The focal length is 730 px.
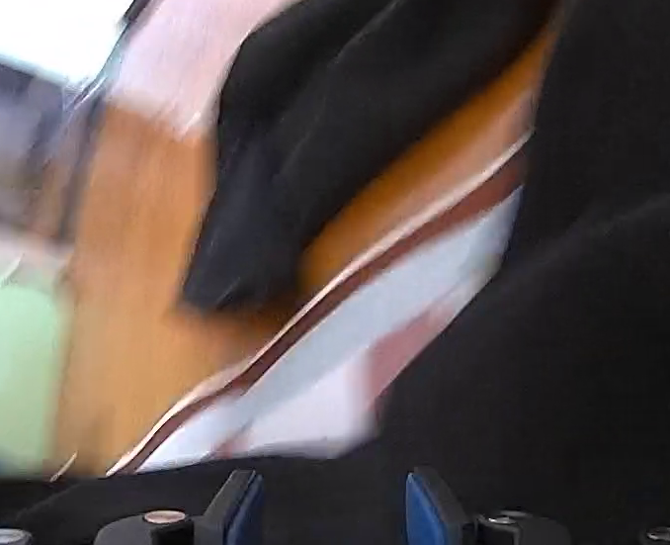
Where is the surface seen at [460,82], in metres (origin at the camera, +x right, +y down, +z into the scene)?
(0.072, -0.110, 0.413)

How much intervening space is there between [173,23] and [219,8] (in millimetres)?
282

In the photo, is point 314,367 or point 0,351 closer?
point 314,367

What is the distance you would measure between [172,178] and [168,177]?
0.048 ft

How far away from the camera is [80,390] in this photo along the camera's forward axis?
979 mm

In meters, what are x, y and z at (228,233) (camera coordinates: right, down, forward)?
(-0.082, -0.030, 0.565)

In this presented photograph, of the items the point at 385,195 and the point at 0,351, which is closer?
the point at 385,195

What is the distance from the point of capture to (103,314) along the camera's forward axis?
3.258 ft

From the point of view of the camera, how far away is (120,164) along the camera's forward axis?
1214 mm

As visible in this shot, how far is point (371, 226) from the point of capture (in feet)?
1.526

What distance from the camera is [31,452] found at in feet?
3.544

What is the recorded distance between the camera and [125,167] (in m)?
1.168

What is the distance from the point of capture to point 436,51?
1.384 ft

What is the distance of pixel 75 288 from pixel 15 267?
5.81 inches

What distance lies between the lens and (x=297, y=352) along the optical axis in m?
0.483

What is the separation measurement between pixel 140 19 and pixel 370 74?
4.384ft

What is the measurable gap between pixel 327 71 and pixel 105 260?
654mm

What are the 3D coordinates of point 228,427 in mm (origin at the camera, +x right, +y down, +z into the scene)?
(-78, 114, 531)

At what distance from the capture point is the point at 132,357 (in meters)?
0.818

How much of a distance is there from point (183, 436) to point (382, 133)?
0.997ft
